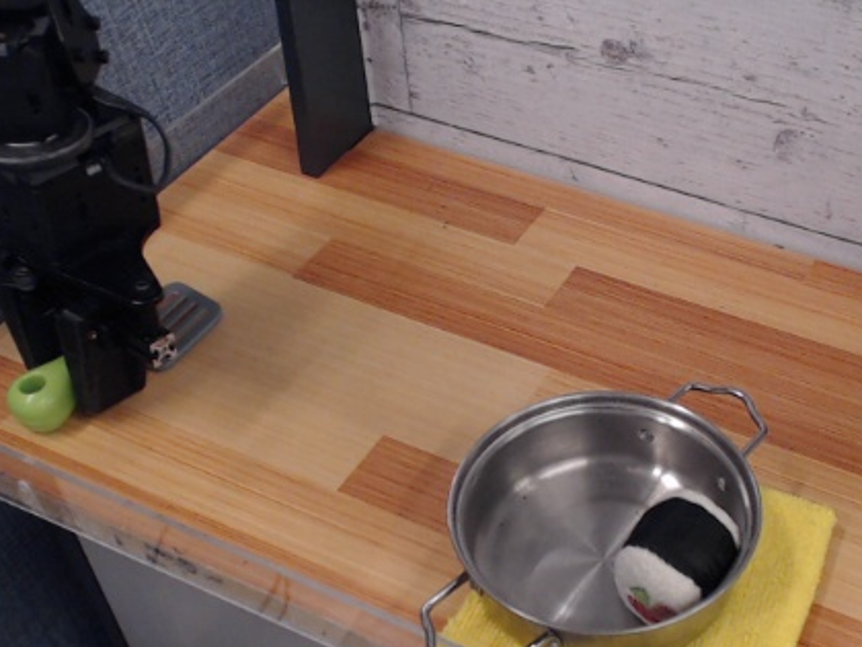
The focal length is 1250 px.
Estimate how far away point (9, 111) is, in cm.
40.2
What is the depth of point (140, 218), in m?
0.455
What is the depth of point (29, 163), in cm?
40.5
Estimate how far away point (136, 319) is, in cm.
44.1
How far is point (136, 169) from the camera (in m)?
0.445
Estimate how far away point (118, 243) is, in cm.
44.6
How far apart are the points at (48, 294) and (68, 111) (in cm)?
7.5
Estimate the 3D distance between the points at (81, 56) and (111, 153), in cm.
3.6
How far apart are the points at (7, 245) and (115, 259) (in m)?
0.043
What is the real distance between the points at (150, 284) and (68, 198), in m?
0.040
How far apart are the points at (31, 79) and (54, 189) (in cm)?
3.9
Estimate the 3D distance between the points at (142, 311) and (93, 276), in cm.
2.1
